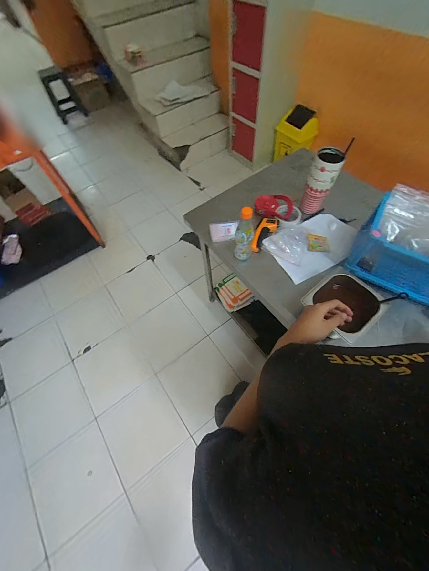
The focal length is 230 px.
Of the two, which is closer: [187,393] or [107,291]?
[187,393]

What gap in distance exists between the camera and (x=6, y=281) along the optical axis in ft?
5.765

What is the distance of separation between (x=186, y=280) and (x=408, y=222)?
1422 millimetres

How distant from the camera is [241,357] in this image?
5.108 feet

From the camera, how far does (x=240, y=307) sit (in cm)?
143.0

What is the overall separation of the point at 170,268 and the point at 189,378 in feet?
2.743

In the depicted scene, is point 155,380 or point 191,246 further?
point 191,246

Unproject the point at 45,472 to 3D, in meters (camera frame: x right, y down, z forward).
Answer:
(-0.928, 1.030, 1.255)

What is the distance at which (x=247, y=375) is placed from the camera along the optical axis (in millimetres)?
1511

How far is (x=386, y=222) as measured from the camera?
24.62 inches

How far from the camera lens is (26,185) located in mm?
1972

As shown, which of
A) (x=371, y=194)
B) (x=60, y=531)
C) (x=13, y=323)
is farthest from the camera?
(x=13, y=323)

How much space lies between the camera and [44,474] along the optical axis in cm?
125.1

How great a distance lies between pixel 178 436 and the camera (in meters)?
1.350

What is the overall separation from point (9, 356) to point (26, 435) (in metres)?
0.560

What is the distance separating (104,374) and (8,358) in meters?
0.695

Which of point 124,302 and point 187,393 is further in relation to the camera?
point 124,302

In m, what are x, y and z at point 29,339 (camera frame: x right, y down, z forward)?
(-1.323, 0.387, 1.631)

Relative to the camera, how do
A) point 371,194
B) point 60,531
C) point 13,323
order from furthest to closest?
point 13,323 > point 60,531 > point 371,194

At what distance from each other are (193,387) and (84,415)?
67.5 centimetres

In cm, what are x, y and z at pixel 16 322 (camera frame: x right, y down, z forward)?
(-147.0, 27.8, 169.7)

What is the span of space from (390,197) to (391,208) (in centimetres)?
4.1

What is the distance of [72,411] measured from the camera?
4.590ft
